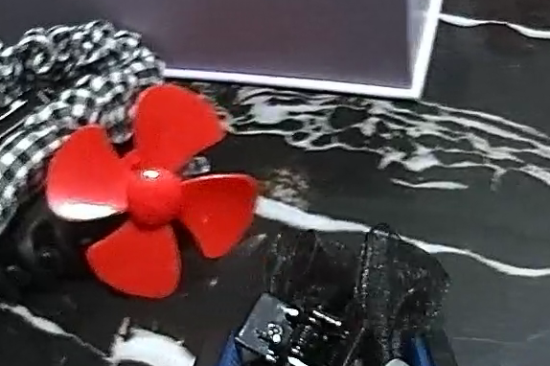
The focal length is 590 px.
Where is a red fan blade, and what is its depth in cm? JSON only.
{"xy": [218, 203], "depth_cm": 15.1}
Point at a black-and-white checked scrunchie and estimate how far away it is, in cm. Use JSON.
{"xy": [80, 73], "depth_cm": 16.5}
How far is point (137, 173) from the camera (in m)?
0.141
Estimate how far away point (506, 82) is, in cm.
18.7
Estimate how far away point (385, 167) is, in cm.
17.1
